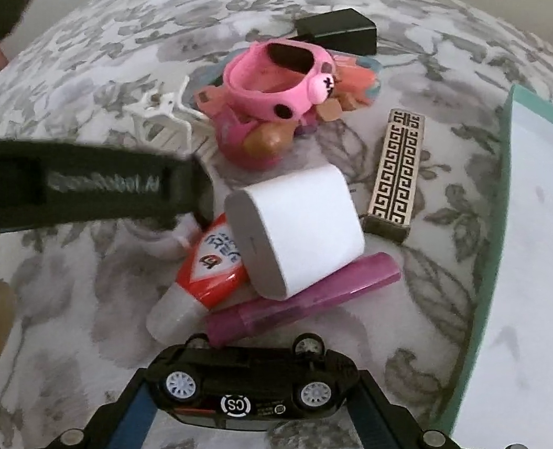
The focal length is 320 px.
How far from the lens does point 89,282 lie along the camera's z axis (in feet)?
0.503

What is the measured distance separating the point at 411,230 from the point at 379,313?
0.149ft

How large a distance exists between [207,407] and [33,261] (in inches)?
6.51

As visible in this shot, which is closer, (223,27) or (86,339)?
(86,339)

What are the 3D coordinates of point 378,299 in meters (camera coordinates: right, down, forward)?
(0.045, 0.031, 0.133)

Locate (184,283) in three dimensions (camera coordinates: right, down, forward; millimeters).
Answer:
(-37, 23, 127)

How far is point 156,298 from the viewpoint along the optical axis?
0.145m

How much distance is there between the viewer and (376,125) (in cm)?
18.6

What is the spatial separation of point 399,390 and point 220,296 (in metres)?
0.085

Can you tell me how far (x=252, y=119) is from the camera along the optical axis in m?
0.148

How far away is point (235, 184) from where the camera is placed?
0.567ft

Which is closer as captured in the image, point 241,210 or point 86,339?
point 241,210

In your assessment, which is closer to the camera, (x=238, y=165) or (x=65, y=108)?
(x=238, y=165)

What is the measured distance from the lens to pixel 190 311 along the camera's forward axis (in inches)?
4.94

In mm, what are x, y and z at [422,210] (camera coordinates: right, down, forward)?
(74, -9, 153)

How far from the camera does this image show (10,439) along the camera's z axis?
107 mm

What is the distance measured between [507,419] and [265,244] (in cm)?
13.1

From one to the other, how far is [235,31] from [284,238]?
0.804 feet

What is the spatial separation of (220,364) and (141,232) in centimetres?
8.4

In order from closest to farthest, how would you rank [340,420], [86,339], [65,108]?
[340,420], [86,339], [65,108]

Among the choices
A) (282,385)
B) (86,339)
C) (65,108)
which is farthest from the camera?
(65,108)

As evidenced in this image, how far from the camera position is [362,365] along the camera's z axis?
0.120m

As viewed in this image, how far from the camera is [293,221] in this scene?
11.0 centimetres
